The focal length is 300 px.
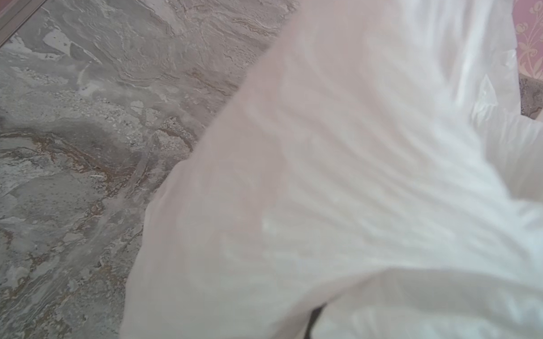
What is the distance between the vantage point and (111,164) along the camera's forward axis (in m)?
0.303

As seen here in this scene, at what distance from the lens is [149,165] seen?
1.010 ft

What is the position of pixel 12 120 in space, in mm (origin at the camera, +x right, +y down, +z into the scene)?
(-219, -42, 311)

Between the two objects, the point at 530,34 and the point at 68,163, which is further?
the point at 530,34

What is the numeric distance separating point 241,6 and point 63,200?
0.311 m

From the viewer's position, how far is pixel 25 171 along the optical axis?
0.957 ft

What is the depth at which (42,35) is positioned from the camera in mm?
359

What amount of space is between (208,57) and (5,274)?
25.8 cm

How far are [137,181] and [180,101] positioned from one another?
0.094 meters

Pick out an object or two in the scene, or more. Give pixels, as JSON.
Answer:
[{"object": "plastic bag", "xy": [392, 212]}]

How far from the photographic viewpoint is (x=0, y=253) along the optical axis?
26.2 cm

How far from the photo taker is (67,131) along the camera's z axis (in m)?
0.313

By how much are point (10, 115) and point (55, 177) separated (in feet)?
0.242

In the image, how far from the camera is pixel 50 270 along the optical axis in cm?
26.0

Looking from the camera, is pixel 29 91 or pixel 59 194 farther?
pixel 29 91

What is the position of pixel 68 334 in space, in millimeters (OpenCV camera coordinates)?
(-132, 103, 243)

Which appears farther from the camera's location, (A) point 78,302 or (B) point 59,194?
(B) point 59,194

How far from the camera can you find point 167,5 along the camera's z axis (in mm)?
414
